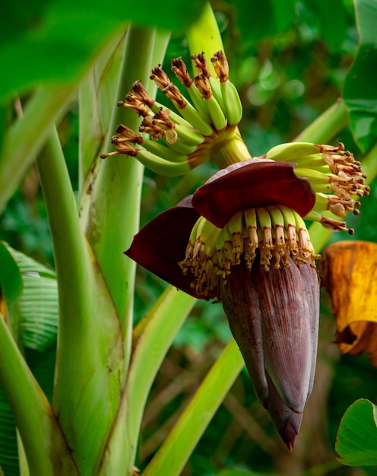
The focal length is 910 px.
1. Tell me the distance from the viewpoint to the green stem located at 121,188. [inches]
48.6 in
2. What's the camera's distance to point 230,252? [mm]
1066 mm
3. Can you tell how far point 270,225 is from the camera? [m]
1.062 m
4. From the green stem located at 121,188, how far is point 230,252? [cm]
23.4 cm
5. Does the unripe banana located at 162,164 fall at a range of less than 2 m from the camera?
Yes
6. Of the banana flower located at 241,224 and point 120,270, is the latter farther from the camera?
Yes
